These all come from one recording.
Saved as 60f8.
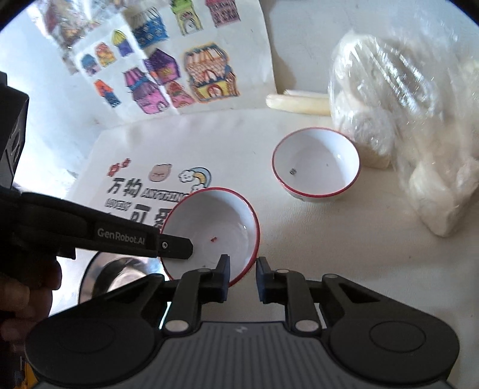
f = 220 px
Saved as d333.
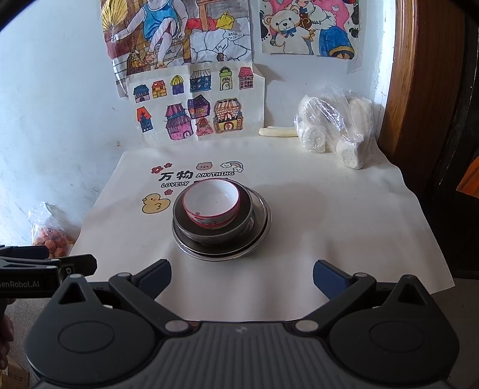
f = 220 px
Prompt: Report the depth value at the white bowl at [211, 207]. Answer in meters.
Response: 0.331 meters.

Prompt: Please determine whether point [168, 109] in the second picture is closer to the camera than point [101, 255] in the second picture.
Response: nope

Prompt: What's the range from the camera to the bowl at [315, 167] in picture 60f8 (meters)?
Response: That's 0.234 meters.

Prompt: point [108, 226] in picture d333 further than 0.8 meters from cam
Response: nope

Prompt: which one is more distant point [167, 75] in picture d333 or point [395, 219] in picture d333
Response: I'd go with point [167, 75] in picture d333.

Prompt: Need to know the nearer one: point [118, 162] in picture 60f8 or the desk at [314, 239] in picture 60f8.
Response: That's the desk at [314, 239] in picture 60f8.

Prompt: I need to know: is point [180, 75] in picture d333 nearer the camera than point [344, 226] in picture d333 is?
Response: nope

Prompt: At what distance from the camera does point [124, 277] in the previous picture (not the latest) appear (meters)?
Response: The camera is 0.228 meters from point [124, 277] in the previous picture (not the latest).

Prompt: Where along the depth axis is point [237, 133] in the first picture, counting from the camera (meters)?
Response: 0.303 meters.

